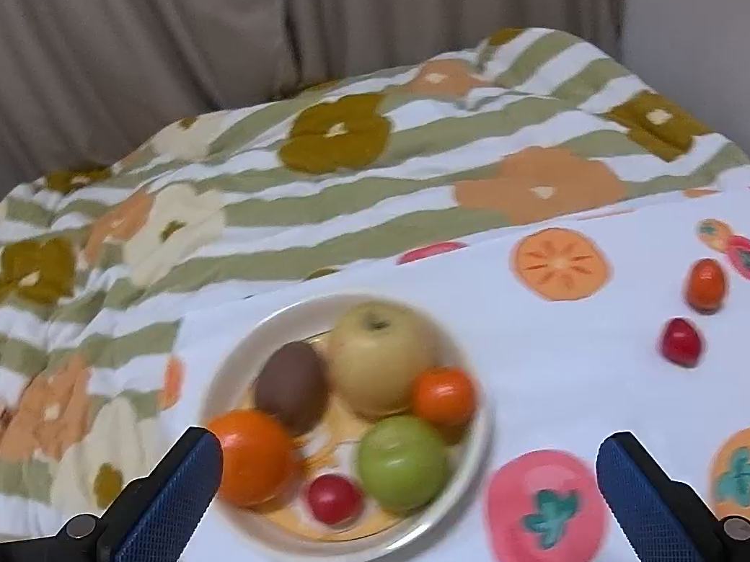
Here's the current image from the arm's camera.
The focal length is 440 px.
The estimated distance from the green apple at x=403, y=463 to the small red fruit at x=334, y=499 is two inches.
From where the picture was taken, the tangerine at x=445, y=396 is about nine inches away.
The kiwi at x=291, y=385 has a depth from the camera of eleven inches.
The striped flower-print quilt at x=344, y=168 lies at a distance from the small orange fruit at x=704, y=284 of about twenty-eight inches.
